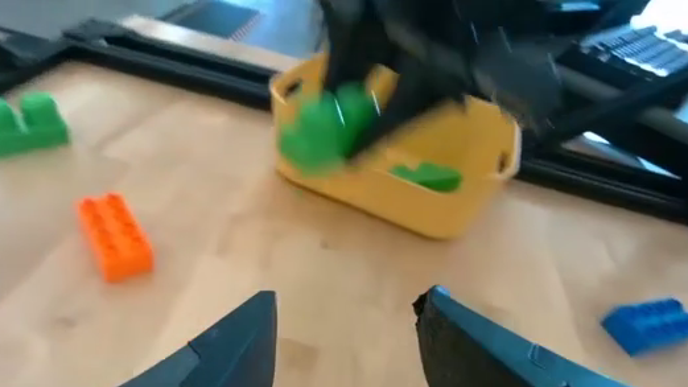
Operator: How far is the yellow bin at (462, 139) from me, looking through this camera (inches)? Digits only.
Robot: 16.0
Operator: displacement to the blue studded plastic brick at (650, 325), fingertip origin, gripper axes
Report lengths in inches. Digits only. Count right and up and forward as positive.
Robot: (9.4, -4.2, 6.8)
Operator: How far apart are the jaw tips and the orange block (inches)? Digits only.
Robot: 8.7
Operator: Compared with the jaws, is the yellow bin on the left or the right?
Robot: right
